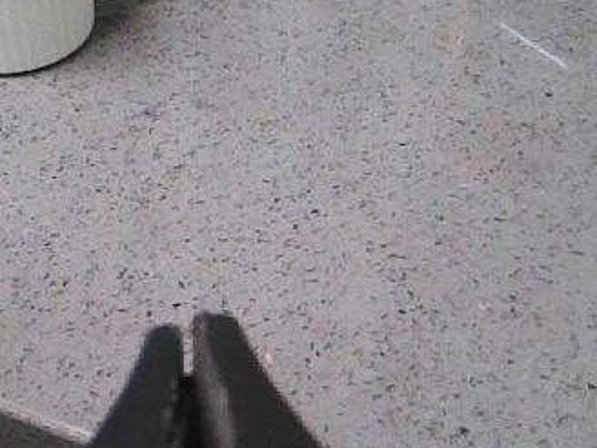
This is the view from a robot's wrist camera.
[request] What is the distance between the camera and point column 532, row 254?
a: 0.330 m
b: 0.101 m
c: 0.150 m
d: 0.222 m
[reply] a
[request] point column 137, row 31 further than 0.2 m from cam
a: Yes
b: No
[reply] a
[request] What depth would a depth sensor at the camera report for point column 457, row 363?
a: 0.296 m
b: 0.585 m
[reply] a
